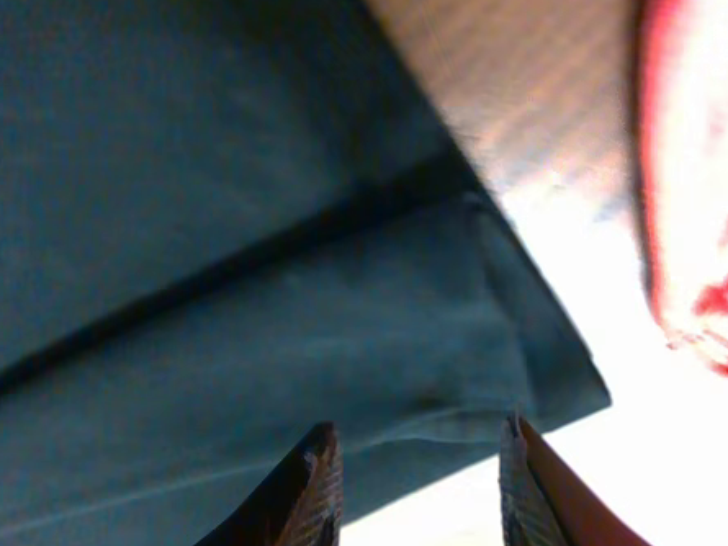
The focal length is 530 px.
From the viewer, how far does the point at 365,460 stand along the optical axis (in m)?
0.171

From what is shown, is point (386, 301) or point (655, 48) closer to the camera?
point (655, 48)

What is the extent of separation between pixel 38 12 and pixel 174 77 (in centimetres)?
2.9

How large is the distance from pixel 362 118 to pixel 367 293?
4.6cm

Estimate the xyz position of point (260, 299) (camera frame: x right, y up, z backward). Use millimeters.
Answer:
(-27, -7, -147)

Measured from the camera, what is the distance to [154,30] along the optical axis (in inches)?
4.63

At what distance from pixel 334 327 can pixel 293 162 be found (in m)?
0.047

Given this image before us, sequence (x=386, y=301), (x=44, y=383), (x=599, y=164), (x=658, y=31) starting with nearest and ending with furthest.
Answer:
(x=658, y=31) < (x=599, y=164) < (x=386, y=301) < (x=44, y=383)

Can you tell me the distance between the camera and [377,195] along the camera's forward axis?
0.130 metres

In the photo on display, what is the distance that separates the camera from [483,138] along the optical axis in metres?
0.121

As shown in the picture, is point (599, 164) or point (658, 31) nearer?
point (658, 31)

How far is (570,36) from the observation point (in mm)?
110

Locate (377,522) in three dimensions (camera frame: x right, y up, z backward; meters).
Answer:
(0.005, -0.086, -0.183)

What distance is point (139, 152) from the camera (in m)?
0.131

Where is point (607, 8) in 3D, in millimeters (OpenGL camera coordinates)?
(52, 56, -106)

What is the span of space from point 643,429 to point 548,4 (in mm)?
126

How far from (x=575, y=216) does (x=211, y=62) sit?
0.092 metres

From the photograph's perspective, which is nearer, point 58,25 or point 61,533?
point 58,25

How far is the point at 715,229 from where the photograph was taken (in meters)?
0.118

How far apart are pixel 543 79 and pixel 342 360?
91mm

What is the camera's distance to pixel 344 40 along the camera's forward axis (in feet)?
0.376

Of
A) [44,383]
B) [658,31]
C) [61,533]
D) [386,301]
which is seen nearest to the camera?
[658,31]

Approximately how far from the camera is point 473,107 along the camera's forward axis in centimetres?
11.8
